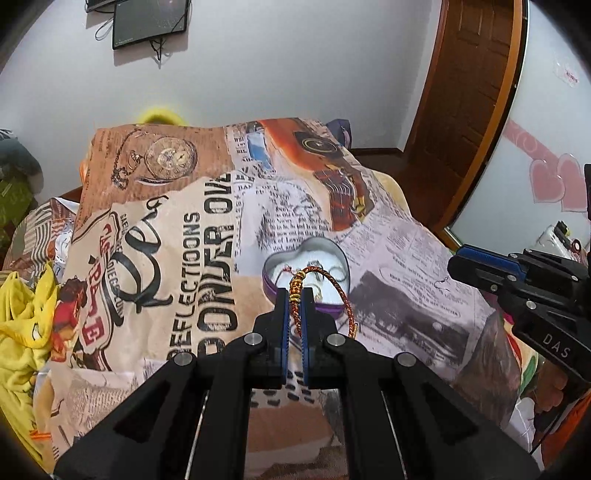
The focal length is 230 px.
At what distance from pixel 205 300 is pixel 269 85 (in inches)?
53.55

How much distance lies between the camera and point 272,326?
0.088 metres

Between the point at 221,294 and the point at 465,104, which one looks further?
the point at 465,104

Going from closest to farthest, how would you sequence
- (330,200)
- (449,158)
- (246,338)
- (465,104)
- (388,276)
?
(246,338), (388,276), (330,200), (465,104), (449,158)

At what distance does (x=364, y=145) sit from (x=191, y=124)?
56.44 inches

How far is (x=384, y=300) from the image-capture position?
0.256 meters

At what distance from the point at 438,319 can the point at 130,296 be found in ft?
1.208

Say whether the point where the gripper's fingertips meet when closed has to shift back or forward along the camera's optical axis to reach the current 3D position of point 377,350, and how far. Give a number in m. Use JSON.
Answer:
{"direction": "forward", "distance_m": 0.077}

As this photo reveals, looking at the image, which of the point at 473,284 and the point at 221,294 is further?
the point at 221,294

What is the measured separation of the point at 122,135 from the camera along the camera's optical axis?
0.397 metres

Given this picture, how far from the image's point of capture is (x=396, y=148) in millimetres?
2028

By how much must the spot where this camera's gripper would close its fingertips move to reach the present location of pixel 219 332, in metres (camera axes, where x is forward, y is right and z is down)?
(0.057, -0.070, 0.053)

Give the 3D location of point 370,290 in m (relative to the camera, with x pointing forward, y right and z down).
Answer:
(0.270, 0.093, 0.065)

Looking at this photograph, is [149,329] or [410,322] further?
[410,322]

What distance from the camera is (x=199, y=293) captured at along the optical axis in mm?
220

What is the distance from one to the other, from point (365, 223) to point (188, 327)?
29.7cm

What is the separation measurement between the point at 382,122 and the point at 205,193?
6.331 feet

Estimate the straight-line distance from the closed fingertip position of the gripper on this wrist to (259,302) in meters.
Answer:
0.128

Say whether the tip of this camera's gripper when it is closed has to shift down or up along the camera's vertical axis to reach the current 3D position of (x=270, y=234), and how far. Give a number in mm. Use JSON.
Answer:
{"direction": "up", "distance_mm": 40}

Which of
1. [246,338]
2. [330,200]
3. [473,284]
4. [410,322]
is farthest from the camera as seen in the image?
[330,200]

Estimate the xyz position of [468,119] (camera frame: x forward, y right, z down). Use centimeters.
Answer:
(120.7, 135.2, -92.9)

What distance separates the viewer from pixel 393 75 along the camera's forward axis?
139.2 centimetres

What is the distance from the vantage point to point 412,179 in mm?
1775

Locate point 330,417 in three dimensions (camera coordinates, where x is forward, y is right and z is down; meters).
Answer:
(0.151, 0.030, 0.157)

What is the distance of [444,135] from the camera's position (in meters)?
1.481

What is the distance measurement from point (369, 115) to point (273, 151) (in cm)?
144.9

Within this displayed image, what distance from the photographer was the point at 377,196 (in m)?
0.429
